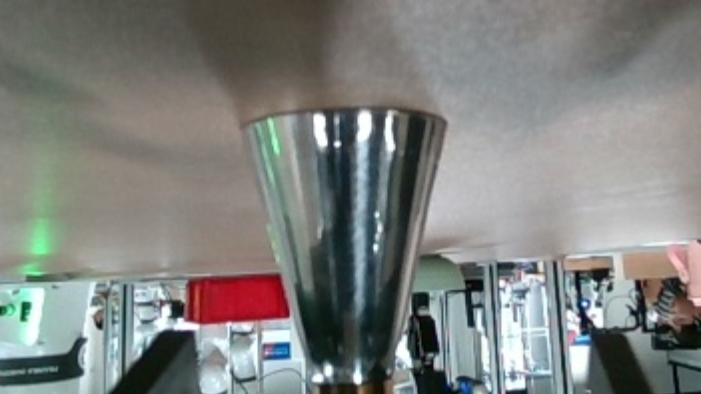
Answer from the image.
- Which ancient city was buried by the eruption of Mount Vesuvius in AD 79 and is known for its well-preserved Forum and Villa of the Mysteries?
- Pompeii
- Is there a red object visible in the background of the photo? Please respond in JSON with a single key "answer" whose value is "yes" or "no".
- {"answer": "yes"}
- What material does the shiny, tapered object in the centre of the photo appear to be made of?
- Polished metal
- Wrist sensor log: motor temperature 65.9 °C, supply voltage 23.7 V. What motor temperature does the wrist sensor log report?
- 65.9 °C
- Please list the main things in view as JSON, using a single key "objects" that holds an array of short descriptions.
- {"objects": ["shiny tapered metal vessel", "grey-brown surface", "red object", "pale green object", "metal posts", "dark gripper fingers"]}
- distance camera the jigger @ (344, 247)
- around 0.142 meters
